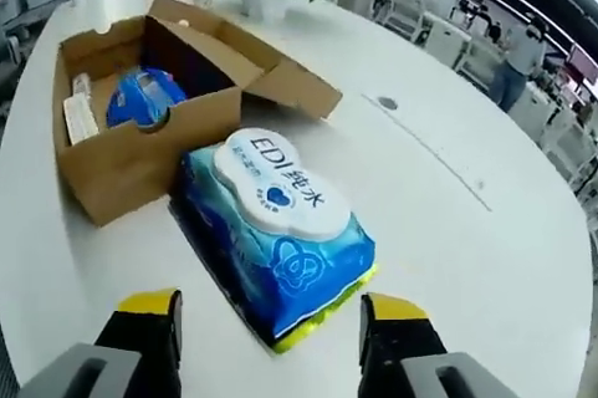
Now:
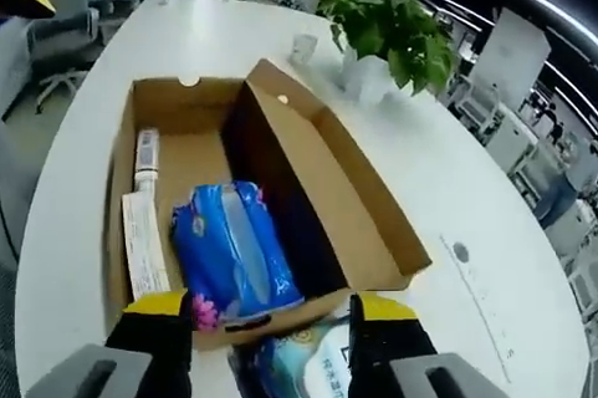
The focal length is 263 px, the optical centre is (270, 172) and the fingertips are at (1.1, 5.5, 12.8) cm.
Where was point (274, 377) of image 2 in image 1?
[196, 182]
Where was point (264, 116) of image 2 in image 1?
[169, 31]
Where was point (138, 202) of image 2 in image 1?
[74, 99]
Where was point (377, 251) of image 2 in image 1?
[277, 86]
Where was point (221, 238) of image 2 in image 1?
[137, 96]
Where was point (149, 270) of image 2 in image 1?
[85, 130]
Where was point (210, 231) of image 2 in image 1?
[129, 97]
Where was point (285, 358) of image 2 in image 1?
[199, 157]
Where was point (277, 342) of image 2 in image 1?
[193, 152]
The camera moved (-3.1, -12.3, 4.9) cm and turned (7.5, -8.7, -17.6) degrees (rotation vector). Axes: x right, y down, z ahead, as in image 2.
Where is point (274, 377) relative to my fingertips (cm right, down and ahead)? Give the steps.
In image 1: (196, 182)
Lens distortion: too large to triangulate
Depth by eye ~ 14.3 cm
Right of the camera ~ 0.2 cm
Down from the camera ~ 14.3 cm
Offset = (right, down, depth) - fingertips = (0.2, 14.3, 14.3) - (1.1, 5.5, 12.8) = (-0.9, 8.8, 1.5) cm
Would closing now pinch that exact spot? no
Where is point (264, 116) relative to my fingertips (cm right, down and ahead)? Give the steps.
In image 1: (169, 31)
Lens distortion: too large to triangulate
Depth by eye ~ 28.9 cm
Right of the camera ~ -0.7 cm
Down from the camera ~ -6.3 cm
Offset = (right, down, depth) - fingertips = (-0.7, -6.3, 28.9) - (1.1, 5.5, 12.8) = (-1.8, -11.8, 16.1) cm
Would closing now pinch that exact spot? no
